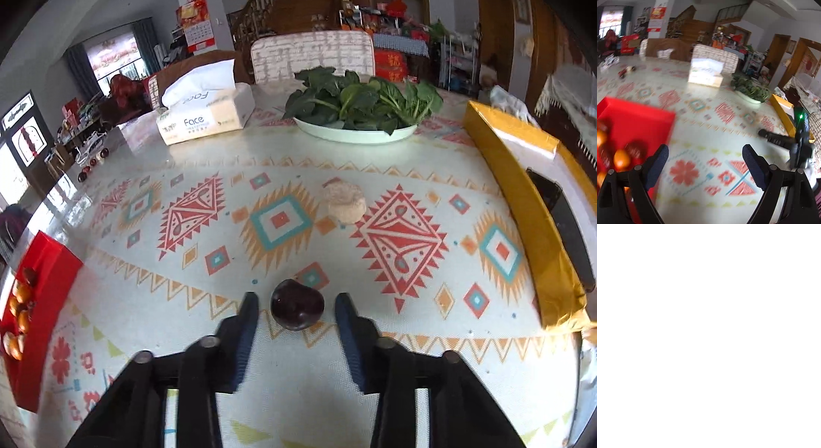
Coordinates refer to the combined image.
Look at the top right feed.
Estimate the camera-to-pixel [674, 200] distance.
About 12 cm.
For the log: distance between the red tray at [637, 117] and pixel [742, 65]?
Best guess: 427 cm.
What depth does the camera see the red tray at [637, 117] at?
Depth: 22 cm.
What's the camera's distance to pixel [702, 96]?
Approximately 38 cm.
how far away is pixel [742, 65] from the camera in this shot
Roughly 376 cm from the viewpoint.
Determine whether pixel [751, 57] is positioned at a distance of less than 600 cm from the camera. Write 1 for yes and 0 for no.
1
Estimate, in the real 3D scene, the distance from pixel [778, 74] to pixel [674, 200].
approx 338 cm
